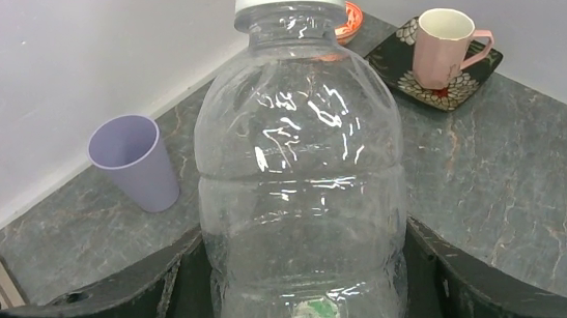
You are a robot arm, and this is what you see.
If the bottle seen at [301, 138] were shoved sideways into the pink mug seen at [446, 33], which side of the bottle seen at [301, 138] would take the hit, left or right, as the camera sees it?
right
If this shot were printed on clear film and looked at from the back, would the pink mug seen at [446, 33] appear on the left or right of the bottle seen at [301, 138]?
left
A laser rangefinder at the camera fires one pulse that strikes both the bottle seen at [301, 138] and the purple cup seen at [128, 148]. Does the reflection off the bottle seen at [301, 138] come back later?
no
Turn this picture through a full turn: is the purple cup seen at [128, 148] then on the left or right of it?
left
